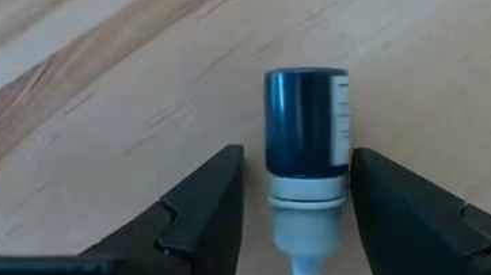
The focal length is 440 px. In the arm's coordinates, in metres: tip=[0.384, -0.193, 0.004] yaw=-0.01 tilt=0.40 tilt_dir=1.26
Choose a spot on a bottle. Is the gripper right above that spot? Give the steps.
Bottle: at (305, 138)
Spot straight below the gripper: (305, 169)
Gap right in the image ≈ -0.004 m
Gap up in the image ≈ 0.009 m
Image right, in the arm's axes = (cos(yaw), sin(yaw)) = (cos(-0.01), sin(-0.01)) = (1.000, -0.010)
Image up, in the arm's axes = (-sin(yaw), cos(yaw)) = (0.010, 1.000)
Move = gap right × image right + gap up × image up = -0.004 × (1.000, -0.010) + 0.009 × (0.010, 1.000) = (-0.004, 0.009) m
Goal = tip + move = (0.384, -0.193) + (-0.004, 0.009) = (0.380, -0.184) m
Length of the move = √((-0.004)² + 0.009²) = 0.010 m
Lined up (within 0.02 m)? 0.010 < 0.02, so yes
